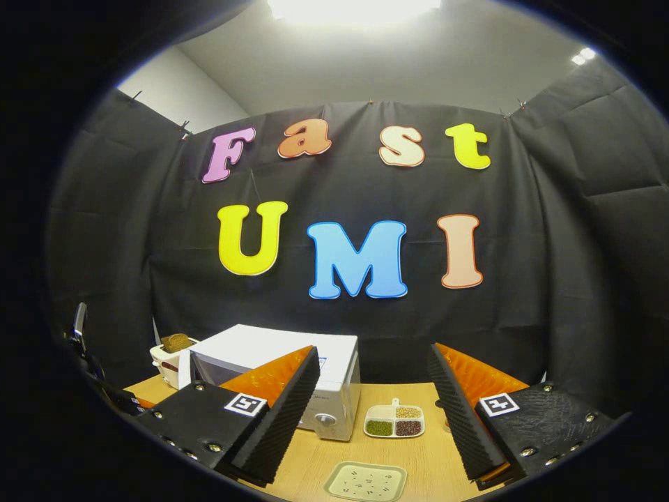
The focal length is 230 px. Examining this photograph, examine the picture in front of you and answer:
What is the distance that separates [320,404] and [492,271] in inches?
28.38

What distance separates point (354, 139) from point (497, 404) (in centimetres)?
92.4

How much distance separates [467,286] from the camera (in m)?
0.659

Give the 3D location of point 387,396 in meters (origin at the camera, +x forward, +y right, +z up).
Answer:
(0.535, 0.138, -0.512)

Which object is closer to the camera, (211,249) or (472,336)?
(472,336)

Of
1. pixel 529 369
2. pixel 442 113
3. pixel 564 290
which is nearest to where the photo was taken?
pixel 564 290

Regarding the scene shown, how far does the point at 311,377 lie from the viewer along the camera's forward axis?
12.0 cm

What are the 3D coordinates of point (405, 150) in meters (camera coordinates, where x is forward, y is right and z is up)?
(0.740, 0.253, 0.442)

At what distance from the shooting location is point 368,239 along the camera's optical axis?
740mm

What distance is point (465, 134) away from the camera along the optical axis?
0.701 m

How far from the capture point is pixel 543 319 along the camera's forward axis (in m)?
0.488

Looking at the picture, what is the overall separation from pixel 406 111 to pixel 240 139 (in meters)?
0.763

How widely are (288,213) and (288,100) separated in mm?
1962

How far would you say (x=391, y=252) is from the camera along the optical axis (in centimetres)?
72.5

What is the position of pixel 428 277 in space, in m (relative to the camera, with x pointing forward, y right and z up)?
(0.696, 0.314, -0.101)

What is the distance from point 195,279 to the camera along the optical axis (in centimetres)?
82.8

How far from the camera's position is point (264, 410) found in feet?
0.217

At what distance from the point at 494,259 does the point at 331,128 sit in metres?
0.870

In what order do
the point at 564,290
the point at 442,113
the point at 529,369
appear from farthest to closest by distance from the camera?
1. the point at 442,113
2. the point at 529,369
3. the point at 564,290

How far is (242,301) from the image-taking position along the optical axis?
2.624 feet

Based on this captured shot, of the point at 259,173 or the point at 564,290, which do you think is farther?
the point at 259,173

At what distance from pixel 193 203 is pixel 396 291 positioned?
0.969m

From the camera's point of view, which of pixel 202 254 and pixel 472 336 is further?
pixel 202 254
